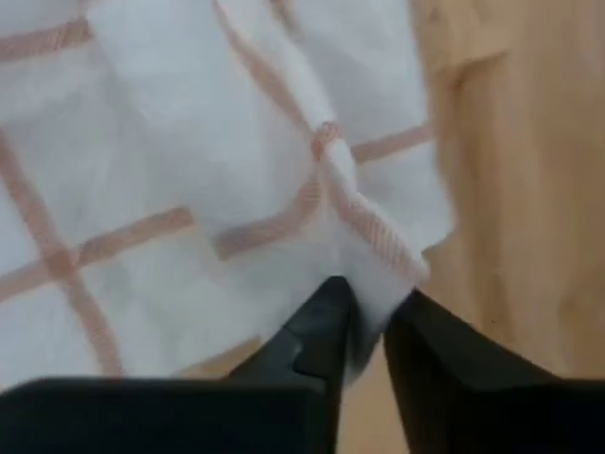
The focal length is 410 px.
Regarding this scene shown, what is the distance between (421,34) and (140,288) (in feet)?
0.519

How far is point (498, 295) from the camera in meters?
0.202

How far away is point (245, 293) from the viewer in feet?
0.582

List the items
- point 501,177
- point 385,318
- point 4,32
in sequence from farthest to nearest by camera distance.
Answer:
point 501,177
point 4,32
point 385,318

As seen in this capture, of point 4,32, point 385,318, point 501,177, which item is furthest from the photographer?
point 501,177

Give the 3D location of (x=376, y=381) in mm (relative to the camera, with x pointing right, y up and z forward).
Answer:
(37, -76, 199)

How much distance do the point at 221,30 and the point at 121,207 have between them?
7.8 centimetres

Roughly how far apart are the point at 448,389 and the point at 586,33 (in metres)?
0.200

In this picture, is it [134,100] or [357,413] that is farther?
[357,413]

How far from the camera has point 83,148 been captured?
0.157 m

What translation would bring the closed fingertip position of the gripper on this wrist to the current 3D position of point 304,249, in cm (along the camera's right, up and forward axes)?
(-1.6, 0.8, 6.7)

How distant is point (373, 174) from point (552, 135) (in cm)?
9.4

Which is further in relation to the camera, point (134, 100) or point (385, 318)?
point (134, 100)

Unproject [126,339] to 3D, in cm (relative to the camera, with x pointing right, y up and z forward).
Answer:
(-7.2, -4.6, 17.1)

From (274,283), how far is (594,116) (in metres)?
0.177

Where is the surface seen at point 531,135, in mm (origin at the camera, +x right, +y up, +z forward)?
(110, 44, 187)

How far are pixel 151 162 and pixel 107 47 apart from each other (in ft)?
0.142

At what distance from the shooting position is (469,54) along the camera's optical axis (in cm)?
17.4

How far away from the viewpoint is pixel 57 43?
149 mm

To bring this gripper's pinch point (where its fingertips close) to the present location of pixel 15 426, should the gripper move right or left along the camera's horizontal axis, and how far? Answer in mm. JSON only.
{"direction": "left", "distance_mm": 42}

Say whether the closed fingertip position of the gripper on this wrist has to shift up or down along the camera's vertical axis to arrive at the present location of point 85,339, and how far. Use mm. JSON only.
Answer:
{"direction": "down", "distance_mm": 28}

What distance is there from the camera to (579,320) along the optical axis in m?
0.214

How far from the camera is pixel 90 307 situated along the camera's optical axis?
0.167 metres

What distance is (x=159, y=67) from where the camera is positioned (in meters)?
0.154

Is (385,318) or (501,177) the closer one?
(385,318)

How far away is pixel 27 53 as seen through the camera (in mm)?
148

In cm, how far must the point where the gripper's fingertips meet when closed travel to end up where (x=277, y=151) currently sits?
8.1
